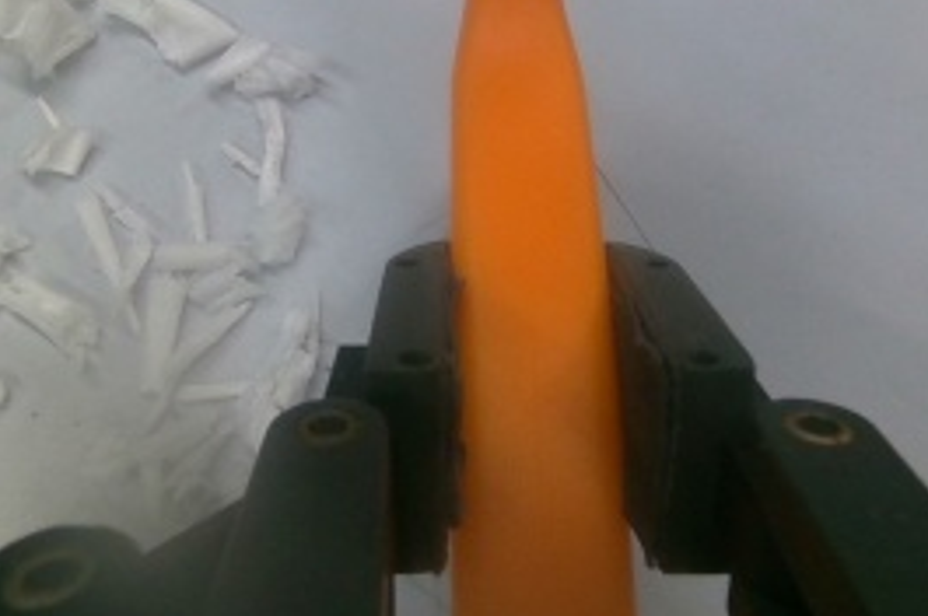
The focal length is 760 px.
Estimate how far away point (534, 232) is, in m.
0.089
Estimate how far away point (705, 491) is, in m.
0.076
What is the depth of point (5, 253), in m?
0.188
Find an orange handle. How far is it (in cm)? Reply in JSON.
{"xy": [544, 582], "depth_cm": 7.7}
